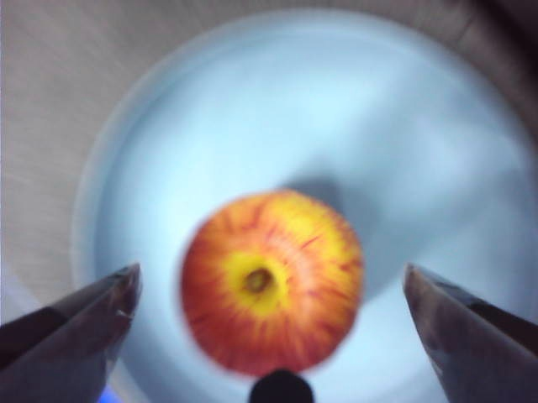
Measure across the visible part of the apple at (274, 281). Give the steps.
True size: about 6.0 cm
Opposite edges: (180, 292), (363, 272)
Size in pixels = sqrt((363 - 180)^2 + (292 - 272)^2) = 184 px
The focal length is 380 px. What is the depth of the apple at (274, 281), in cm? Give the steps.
Depth = focal length * true size / size in pixels = 380 * 6.0 / 184 = 12.4 cm
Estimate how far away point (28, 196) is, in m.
0.20
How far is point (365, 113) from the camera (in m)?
0.17
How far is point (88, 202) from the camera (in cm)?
17.2
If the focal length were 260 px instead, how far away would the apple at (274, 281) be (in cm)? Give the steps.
Depth = focal length * true size / size in pixels = 260 * 6.0 / 184 = 8.5 cm
